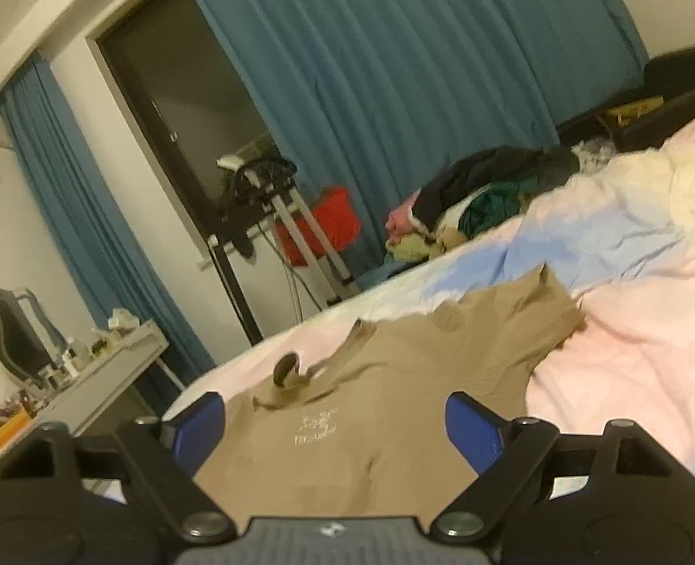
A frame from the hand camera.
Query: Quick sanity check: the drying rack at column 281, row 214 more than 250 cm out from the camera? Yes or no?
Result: no
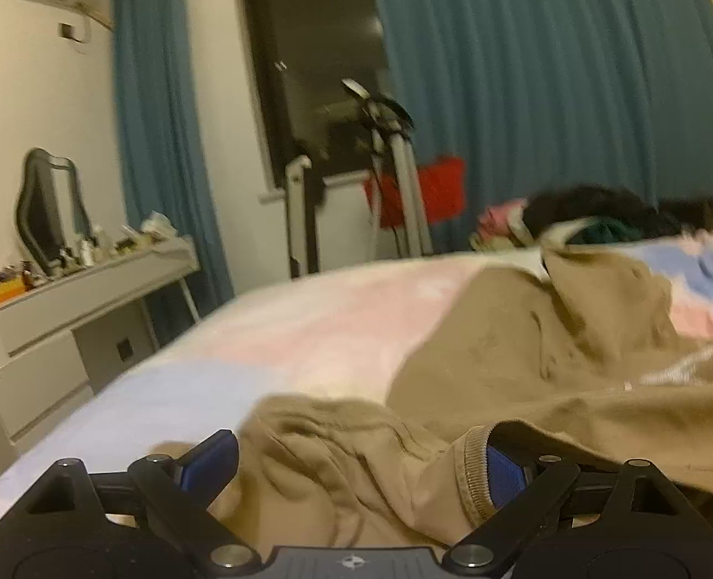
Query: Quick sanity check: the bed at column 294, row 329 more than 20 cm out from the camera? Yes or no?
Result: yes
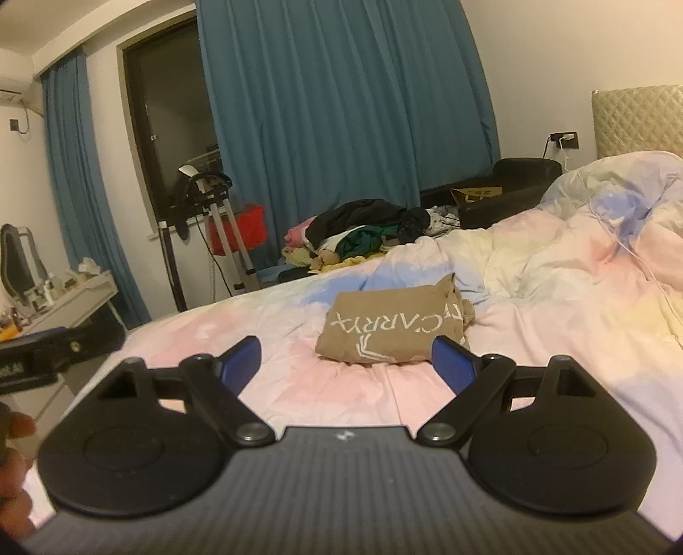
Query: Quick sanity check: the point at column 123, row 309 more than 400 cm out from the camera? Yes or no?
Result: no
